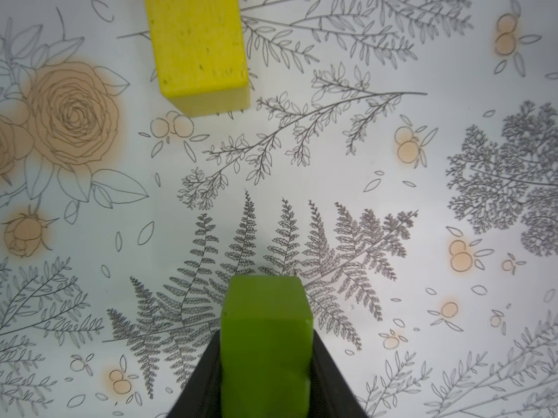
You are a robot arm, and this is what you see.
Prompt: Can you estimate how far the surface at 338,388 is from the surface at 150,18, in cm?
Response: 11.6 centimeters

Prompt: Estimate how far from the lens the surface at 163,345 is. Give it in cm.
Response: 11.5 centimeters

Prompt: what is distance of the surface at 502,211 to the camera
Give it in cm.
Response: 12.5 centimeters

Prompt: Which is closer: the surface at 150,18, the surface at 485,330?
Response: The surface at 150,18

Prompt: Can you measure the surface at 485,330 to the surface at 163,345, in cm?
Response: 16.8 centimeters

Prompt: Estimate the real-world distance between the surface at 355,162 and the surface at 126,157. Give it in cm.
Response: 10.6 centimeters

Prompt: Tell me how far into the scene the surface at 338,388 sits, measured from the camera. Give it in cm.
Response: 6.4 centimeters

